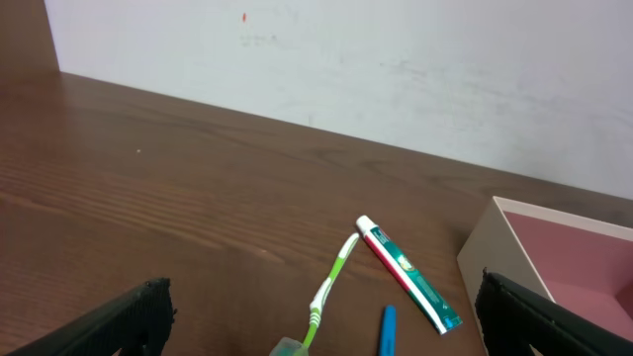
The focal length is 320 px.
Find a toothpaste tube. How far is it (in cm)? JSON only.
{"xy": [429, 301], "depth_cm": 29.8}
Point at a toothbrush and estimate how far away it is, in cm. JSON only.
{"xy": [317, 305], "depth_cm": 27.7}
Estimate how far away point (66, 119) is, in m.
0.48
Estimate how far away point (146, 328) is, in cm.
8.3
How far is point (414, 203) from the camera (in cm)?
46.2
